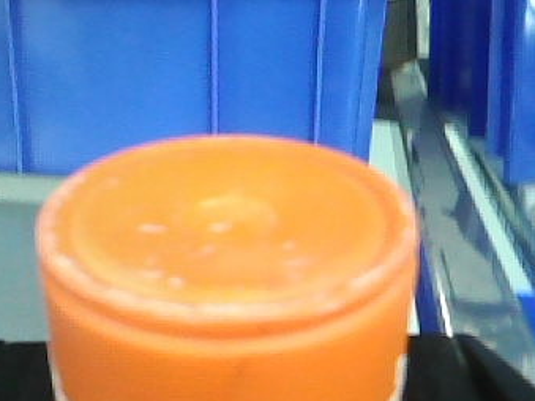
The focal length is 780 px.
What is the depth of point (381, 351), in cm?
8.0
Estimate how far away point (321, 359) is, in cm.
7.5
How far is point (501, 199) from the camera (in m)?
0.61
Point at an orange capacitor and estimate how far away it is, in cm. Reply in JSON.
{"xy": [228, 344], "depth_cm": 7.3}
